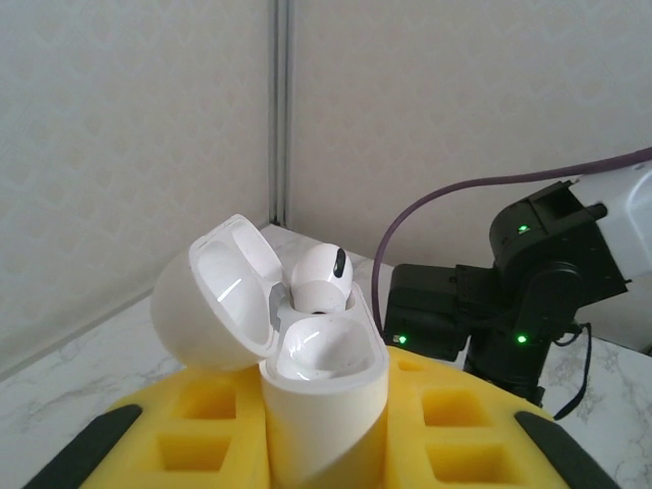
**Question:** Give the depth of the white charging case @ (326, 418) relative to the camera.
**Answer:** 5.7 cm

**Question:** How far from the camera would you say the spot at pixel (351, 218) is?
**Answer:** 84.6 cm

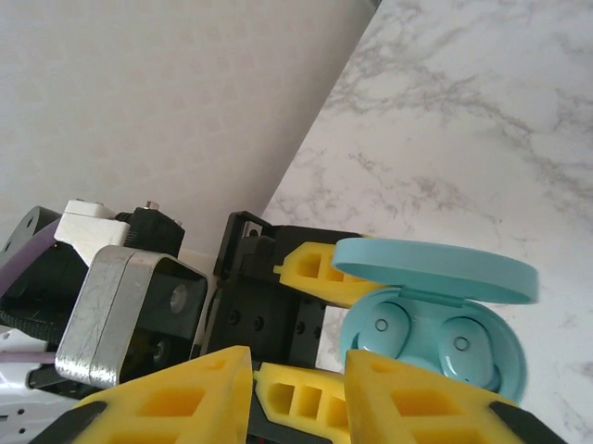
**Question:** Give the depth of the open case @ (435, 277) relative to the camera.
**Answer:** 9.5 cm

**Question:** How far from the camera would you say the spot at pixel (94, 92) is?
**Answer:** 55.2 cm

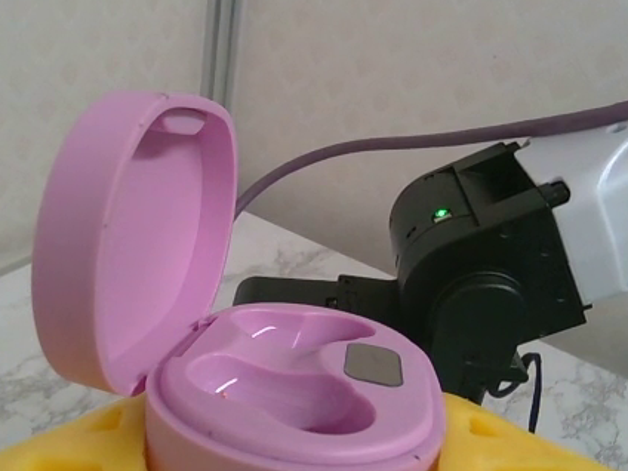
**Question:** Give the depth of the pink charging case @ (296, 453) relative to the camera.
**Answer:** 6.3 cm

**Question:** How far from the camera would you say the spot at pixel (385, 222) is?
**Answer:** 82.3 cm

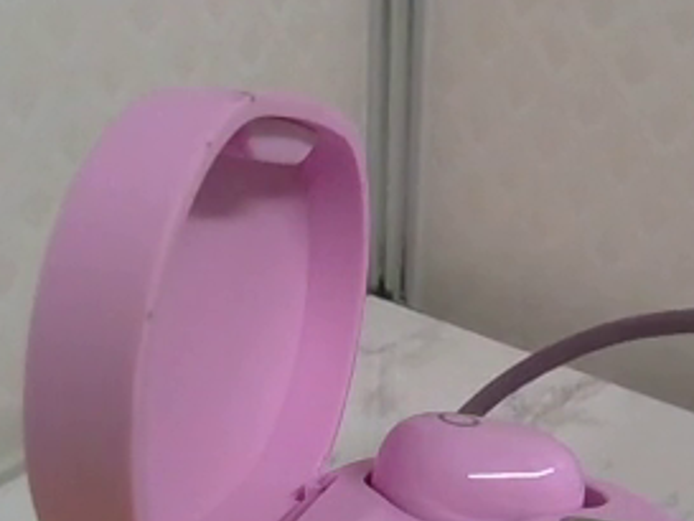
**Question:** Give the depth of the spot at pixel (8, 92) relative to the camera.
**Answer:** 61.7 cm

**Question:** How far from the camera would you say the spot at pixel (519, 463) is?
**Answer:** 9.3 cm

